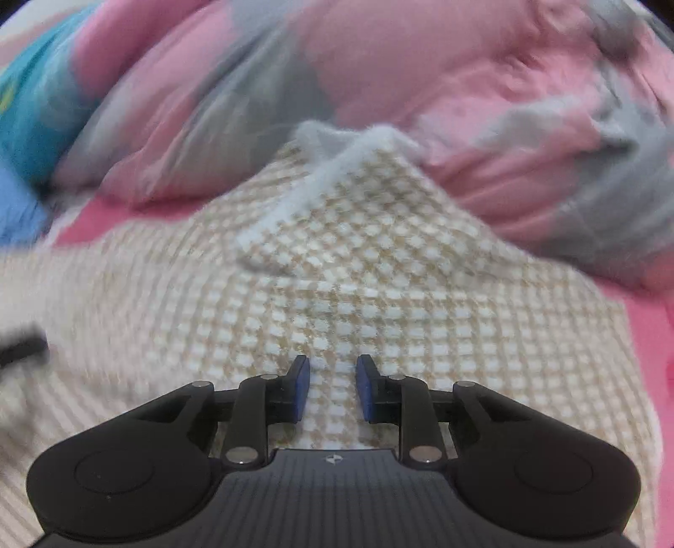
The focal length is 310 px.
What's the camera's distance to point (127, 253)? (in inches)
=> It's roughly 9.0 inches from the lens.
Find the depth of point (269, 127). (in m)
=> Its depth is about 0.232 metres.
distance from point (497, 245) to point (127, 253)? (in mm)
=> Best guess: 285 millimetres.
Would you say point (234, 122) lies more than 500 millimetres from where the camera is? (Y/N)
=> N
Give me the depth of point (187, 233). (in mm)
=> Its depth is about 234 millimetres.
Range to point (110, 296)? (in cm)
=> It's roughly 19.7 centimetres from the lens.
